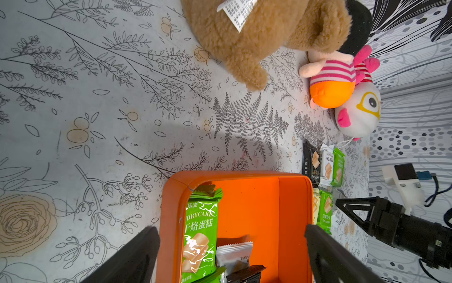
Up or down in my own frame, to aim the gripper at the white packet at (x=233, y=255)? down
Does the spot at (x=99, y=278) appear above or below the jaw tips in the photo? below
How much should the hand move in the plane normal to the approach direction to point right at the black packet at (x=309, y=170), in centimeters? right: 15.4 / down: 9.2
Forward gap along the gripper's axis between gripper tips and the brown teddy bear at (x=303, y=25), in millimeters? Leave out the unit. 194
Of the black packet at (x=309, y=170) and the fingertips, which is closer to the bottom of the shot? the fingertips
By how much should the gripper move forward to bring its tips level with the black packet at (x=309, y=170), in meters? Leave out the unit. 0.184
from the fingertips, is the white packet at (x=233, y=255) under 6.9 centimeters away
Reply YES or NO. NO
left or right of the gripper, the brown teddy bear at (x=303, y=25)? right
